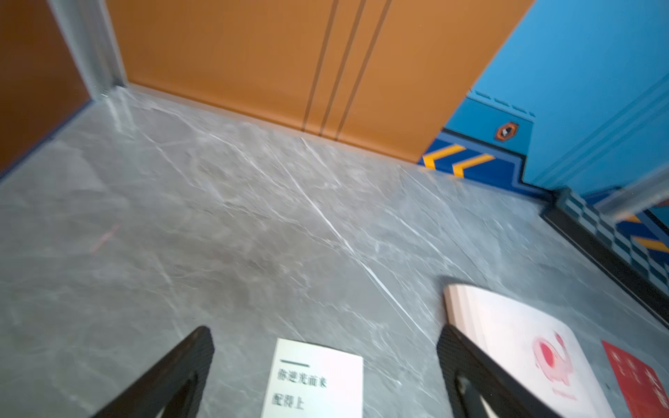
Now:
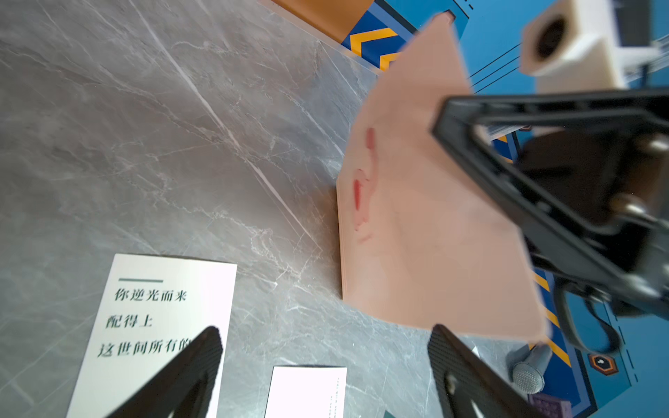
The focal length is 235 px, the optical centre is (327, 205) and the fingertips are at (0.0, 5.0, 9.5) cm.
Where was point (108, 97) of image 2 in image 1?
[275, 226]
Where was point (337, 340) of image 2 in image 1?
out of view
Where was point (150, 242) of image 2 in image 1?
[299, 330]
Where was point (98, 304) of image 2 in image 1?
[267, 381]
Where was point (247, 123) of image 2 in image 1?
[357, 233]
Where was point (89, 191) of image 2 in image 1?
[265, 289]
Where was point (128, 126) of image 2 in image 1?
[285, 243]
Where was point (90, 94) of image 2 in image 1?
[267, 226]
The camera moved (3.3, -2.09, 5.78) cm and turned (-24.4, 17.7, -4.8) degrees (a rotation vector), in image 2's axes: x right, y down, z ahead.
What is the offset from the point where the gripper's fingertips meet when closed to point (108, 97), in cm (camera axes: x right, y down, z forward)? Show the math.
Match in image 1: (275, 226)
Lens distortion: small
With the camera's turn undone = (275, 226) rotated by (24.4, -17.7, 4.8) degrees = (186, 109)
Parallax in x = 186 - 108 = 78 px
Pixels from centre = 186 - 327 = -141 px
Depth = (focal length * move right - pixels from centre * move ahead) / parallax = (235 * 3.3 - (-141) * 5.78) / 78 = (775.5 - (-814.98)) / 78 = 1590.48 / 78 = 20.4 cm
Right of the camera ≈ -19.1 cm
Down from the camera ≈ -8.9 cm
From the fingertips = (right, down, depth) - fingertips = (-19.1, -8.9, 20.4) - (0.0, 5.0, 9.5) = (-19.1, -13.9, 10.9) cm
Between the fingers? no
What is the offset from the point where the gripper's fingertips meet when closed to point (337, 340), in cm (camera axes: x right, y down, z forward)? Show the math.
Match in image 1: out of view, so can't triangulate
Depth by eye ≈ 27.5 cm
Right of the camera ≈ 1.2 cm
Down from the camera ≈ 14.8 cm
From the fingertips = (right, down, depth) - fingertips = (1.2, 14.8, 27.5) - (0.0, 5.0, 9.5) = (1.2, 9.8, 18.0) cm
Between the fingers? no
